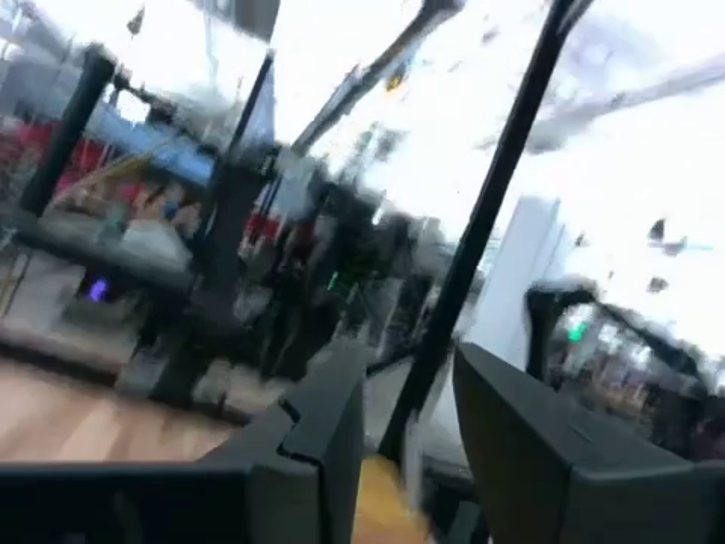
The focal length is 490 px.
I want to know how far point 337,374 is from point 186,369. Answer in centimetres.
Roughly 71.6 cm.
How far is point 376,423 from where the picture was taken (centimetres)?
Roughly 89.5 cm.
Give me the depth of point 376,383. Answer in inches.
Roughly 35.4 in.
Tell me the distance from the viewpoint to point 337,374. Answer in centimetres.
Roughly 8.7 cm.
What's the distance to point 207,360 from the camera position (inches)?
Roughly 29.8 in.
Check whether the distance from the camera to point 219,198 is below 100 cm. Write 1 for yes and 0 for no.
1
